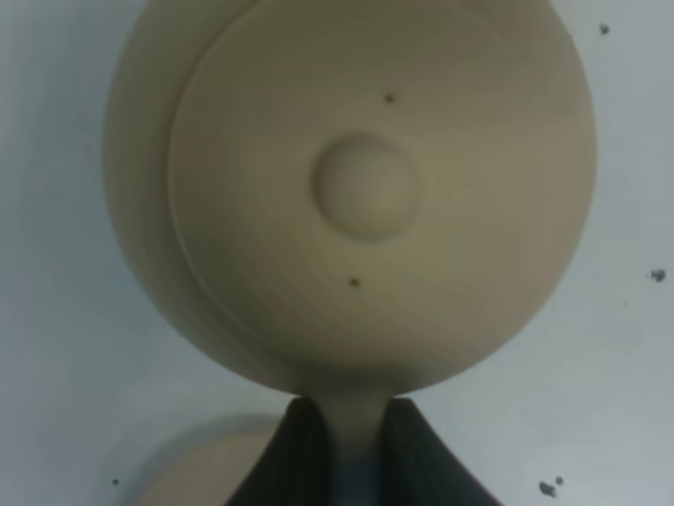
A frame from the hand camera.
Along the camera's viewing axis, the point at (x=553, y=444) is twenty-four centimetres out.
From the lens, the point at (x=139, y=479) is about twenty-five centimetres away.
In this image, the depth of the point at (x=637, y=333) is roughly twenty-five centimetres.
